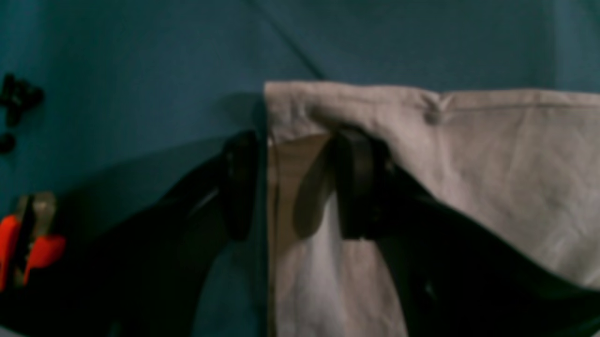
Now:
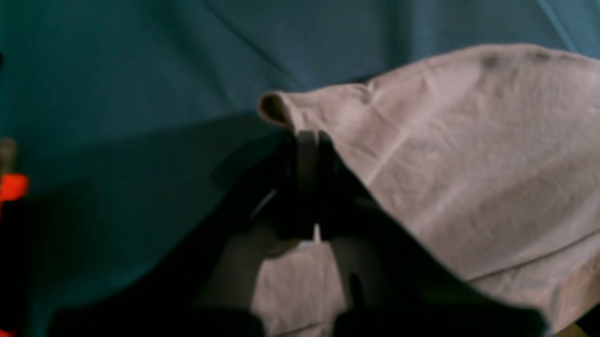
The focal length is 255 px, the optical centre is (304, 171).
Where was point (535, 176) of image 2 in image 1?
out of view
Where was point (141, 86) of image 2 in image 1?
[180, 125]
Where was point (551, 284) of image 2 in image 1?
out of view
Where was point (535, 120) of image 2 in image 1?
out of view
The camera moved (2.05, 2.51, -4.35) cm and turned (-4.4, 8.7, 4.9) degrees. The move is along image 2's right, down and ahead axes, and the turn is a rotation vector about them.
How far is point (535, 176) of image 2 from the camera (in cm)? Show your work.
Same point in image 1: out of view, so can't triangulate
Depth by eye ≈ 20.3 cm
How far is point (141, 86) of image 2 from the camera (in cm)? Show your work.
Same point in image 1: (180, 125)
Lens distortion: small
Without the rotation = (180, 125) rotated by (4.4, -8.7, -4.9) degrees = (120, 113)
Parallax in y = 113 - 86 = 27 px
Pixels from centre = 113 - 171 = -58 px
Depth = (focal length × move down - pixels from centre × move ahead) / parallax = (255 × 2.51 - (-58) × (-4.35)) / 27 = (640.05 - 252.3) / 27 = 387.75 / 27 = 14.4 cm
